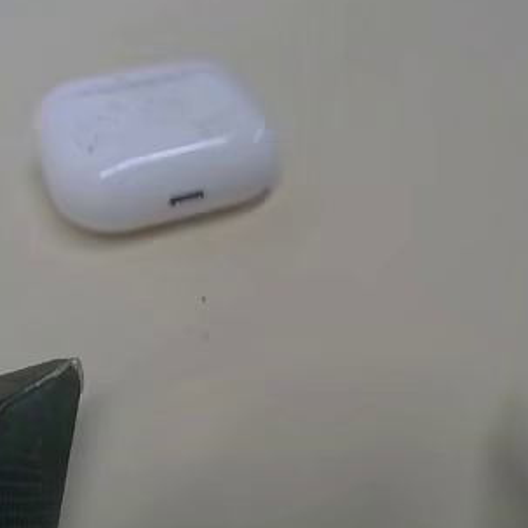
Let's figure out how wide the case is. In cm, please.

4.8 cm

